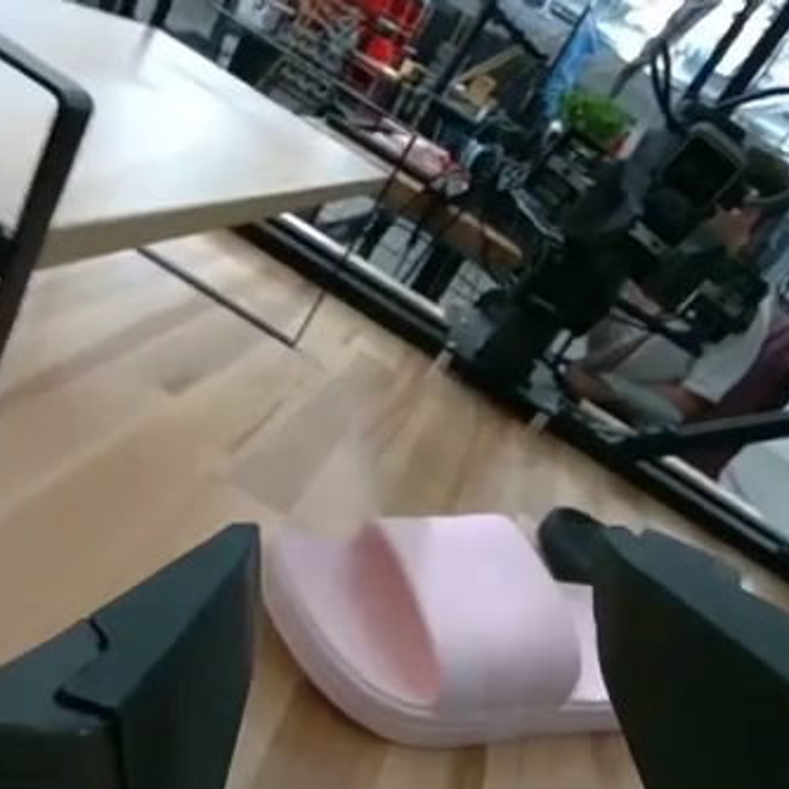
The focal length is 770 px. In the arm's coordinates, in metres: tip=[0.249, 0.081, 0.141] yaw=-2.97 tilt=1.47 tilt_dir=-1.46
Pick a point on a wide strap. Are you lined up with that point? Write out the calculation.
Wide strap: at (483, 589)
Where the gripper would land if lowered straight down: below the image
Gap right in the image ≈ 0.102 m
Gap up in the image ≈ 0.174 m
Image right, in the arm's axes = (cos(yaw), sin(yaw)) = (cos(-2.97), sin(-2.97)) = (-0.985, -0.171)
Image up, in the arm's axes = (-sin(yaw), cos(yaw)) = (0.171, -0.985)
Move = gap right × image right + gap up × image up = 0.102 × (-0.985, -0.171) + 0.174 × (0.171, -0.985) = (-0.071, -0.189) m
New position = tip + move = (0.249, 0.081) + (-0.071, -0.189) = (0.178, -0.108) m
Length of the move = √((-0.071)² + (-0.189)²) = 0.202 m
Lined up (within 0.02 m)? 0.202 ≥ 0.02, so no
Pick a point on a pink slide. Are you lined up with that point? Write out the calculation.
Pink slide: at (435, 629)
Where the gripper would land if lowered straight down: below the image
Gap right in the image ≈ 0.083 m
Gap up in the image ≈ 0.150 m
Image right, in the arm's axes = (cos(yaw), sin(yaw)) = (cos(-2.97), sin(-2.97)) = (-0.985, -0.171)
Image up, in the arm's axes = (-sin(yaw), cos(yaw)) = (0.171, -0.985)
Move = gap right × image right + gap up × image up = 0.083 × (-0.985, -0.171) + 0.150 × (0.171, -0.985) = (-0.056, -0.162) m
New position = tip + move = (0.249, 0.081) + (-0.056, -0.162) = (0.193, -0.081) m
Length of the move = √((-0.056)² + (-0.162)²) = 0.171 m
Lined up (within 0.02 m)? 0.171 ≥ 0.02, so no
